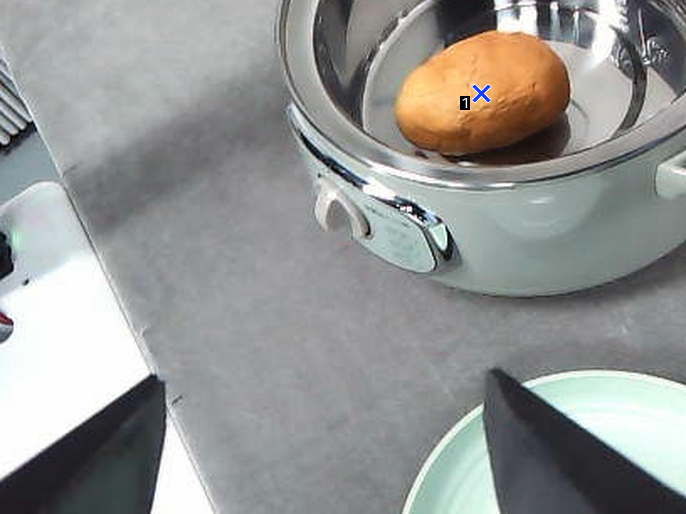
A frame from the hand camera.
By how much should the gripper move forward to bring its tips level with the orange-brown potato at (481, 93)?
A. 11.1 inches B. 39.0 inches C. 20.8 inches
A.
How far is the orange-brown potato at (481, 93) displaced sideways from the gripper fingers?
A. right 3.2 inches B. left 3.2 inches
A.
